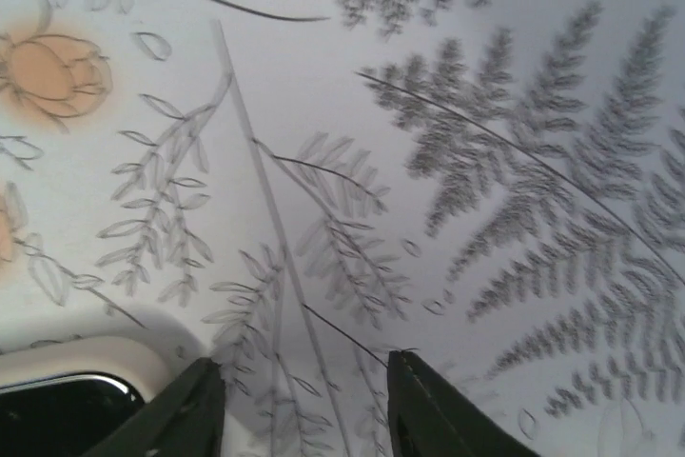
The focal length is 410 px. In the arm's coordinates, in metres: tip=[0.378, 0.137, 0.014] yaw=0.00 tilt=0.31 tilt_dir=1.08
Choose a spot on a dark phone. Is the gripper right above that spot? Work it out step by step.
Dark phone: pixel (45, 418)
Spot straight below the gripper: (305, 367)
Gap right in the picture ≈ -0.056 m
Gap up in the picture ≈ -0.002 m
Picture right, in the arm's axes = (cos(yaw), sin(yaw)) = (cos(0.00), sin(0.00)) = (1.000, 0.000)
Picture up, in the arm's axes = (-sin(yaw), cos(yaw)) = (0.000, 1.000)
Move = gap right × picture right + gap up × picture up = -0.056 × (1.000, 0.000) + (-0.002) × (0.000, 1.000) = (-0.056, -0.002) m
New position = tip + move = (0.378, 0.137) + (-0.056, -0.002) = (0.322, 0.135) m
Distance to move = √((-0.056)² + (-0.002)²) = 0.056 m
Lined up (within 0.02 m)? 0.056 ≥ 0.02, so no
